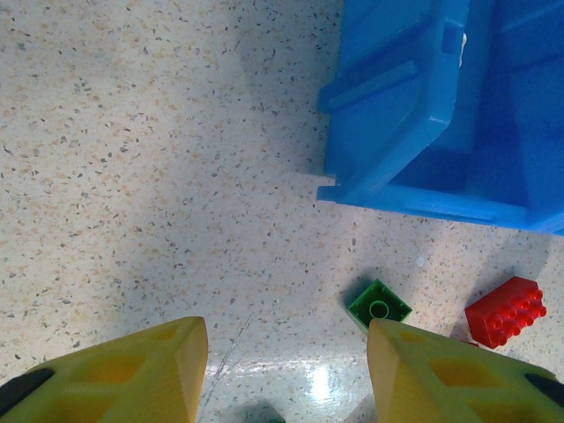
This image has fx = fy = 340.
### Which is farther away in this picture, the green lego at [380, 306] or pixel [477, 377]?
Comparing the green lego at [380, 306] with pixel [477, 377], the object at greater depth is the green lego at [380, 306].

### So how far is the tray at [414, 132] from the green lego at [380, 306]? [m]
The segment joining the tray at [414, 132] and the green lego at [380, 306] has a length of 0.150m.

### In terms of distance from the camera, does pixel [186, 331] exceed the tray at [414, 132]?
No.

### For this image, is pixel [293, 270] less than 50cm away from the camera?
Yes.

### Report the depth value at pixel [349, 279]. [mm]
Along the camera's viewing axis, pixel [349, 279] is 249mm out.

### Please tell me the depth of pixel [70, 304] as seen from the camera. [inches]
In this image, the depth of pixel [70, 304] is roughly 7.5in.

